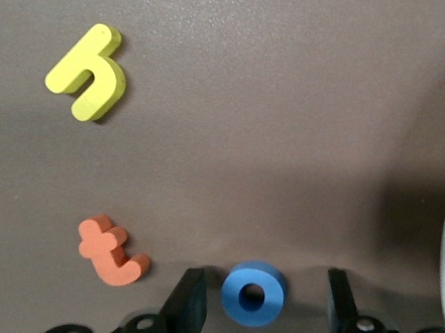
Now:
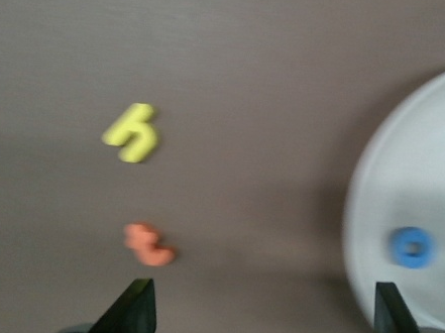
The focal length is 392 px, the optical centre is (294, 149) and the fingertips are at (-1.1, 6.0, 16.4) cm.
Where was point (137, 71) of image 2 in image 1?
out of view
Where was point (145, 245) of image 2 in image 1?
[105, 253]
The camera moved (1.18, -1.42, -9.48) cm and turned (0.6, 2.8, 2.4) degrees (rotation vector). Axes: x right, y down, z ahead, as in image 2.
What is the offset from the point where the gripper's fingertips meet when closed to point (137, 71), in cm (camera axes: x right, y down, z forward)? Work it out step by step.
Same point in image 1: out of view, so can't triangulate
Estimated depth: about 24.1 cm
Right of the camera = (x - centre x) * depth / focal length = (137 - 294) * 24.1 / 392 = -9.7 cm
Down from the camera = (y - centre y) * depth / focal length = (71 - 149) * 24.1 / 392 = -4.8 cm
From the fingertips = (right, down, depth) - fingertips = (-9.7, -4.8, 24.1) - (-1.1, 6.0, 16.4) = (-8.6, -10.8, 7.7) cm
If I closed now, would that point be between the fingertips? no
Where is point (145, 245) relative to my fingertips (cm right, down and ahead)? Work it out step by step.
Same point in image 1: (105, 253)
Lens distortion: small
Corrected for the turn = (105, 253) rotated by (-0.6, -2.8, -2.4) degrees = (85, 269)
Shift in x = 85 - 145 = -60 px
Pixels from centre = 85 - 294 = -209 px
Depth = (focal length * move right - pixels from centre * move ahead) / shift = (392 * 1.18 - (-209) * (-9.48)) / (-60) = (462.56 - 1981.32) / (-60) = -1518.76 / (-60) = 25.3 cm
Right of the camera = (x - centre x) * depth / focal length = (145 - 294) * 25.3 / 392 = -9.6 cm
Down from the camera = (y - centre y) * depth / focal length = (245 - 149) * 25.3 / 392 = 6.2 cm
From the fingertips = (right, down, depth) - fingertips = (-9.6, 6.2, 25.3) - (-1.1, 6.0, 16.4) = (-8.5, 0.2, 8.9) cm
If I closed now, would that point be between the fingertips? no
